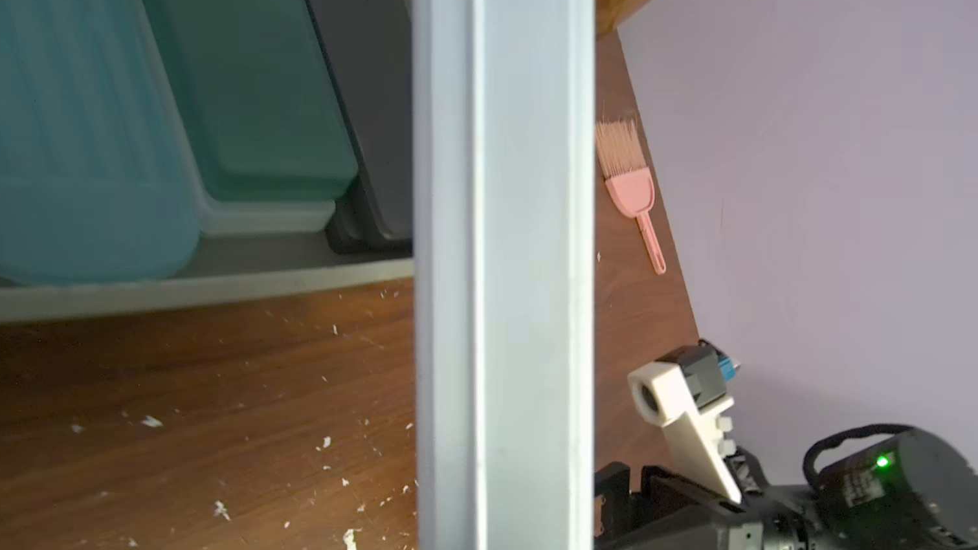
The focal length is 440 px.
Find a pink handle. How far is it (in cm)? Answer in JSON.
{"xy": [644, 218], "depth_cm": 60.1}
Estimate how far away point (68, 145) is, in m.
0.177
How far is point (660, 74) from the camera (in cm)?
68.0
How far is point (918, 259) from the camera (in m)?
0.542
